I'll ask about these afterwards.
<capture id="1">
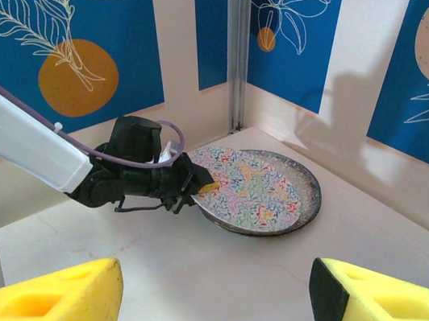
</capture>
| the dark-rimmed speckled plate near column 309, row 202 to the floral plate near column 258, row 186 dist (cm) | 10.7 |
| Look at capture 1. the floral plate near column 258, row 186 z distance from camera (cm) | 66.3 |
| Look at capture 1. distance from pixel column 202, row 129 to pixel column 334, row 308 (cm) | 87.5 |
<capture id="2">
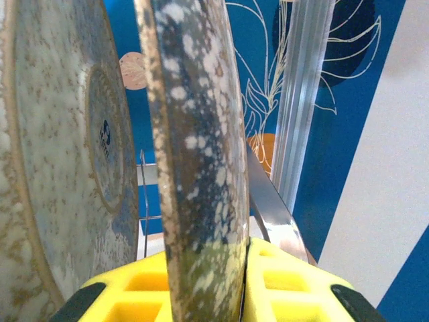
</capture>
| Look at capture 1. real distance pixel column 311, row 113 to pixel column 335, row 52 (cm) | 15.6 |
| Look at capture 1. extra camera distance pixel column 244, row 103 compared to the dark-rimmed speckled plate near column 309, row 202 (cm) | 29.8 |
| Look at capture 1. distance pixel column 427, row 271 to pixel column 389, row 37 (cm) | 41.7 |
